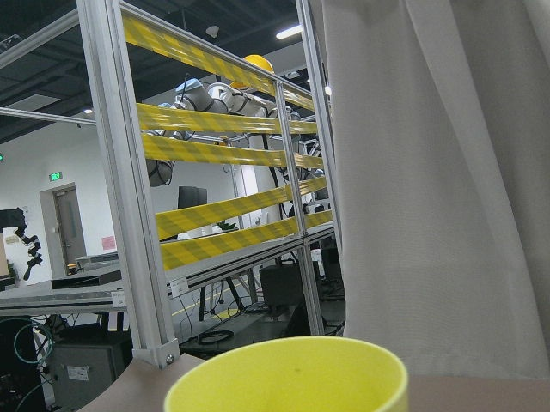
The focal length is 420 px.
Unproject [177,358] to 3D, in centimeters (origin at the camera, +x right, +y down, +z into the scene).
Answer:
(-19.5, 23.3, 63.8)

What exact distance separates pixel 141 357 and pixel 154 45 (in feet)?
3.681

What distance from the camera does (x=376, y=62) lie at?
621 mm

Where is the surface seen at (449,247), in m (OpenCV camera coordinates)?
(0.200, 0.058, 0.583)

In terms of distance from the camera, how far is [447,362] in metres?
0.586

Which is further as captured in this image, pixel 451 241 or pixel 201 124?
pixel 201 124

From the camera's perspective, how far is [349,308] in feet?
2.102

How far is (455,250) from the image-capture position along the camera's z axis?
580 millimetres

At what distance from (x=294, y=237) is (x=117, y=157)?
134.8cm

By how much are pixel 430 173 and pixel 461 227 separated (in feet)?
0.279

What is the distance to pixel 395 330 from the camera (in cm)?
61.8

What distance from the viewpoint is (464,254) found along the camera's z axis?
57.4 centimetres

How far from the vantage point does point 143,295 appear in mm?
620

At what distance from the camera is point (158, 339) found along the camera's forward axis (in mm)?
624

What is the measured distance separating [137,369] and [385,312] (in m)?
0.377

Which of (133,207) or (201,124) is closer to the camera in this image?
(133,207)

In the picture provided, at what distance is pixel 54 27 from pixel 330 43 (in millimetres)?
982

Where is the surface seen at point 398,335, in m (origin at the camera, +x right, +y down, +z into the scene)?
(0.136, 0.191, 0.617)

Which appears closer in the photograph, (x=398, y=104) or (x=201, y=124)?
(x=398, y=104)

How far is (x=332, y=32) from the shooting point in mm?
640

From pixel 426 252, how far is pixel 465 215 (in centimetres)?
7.5
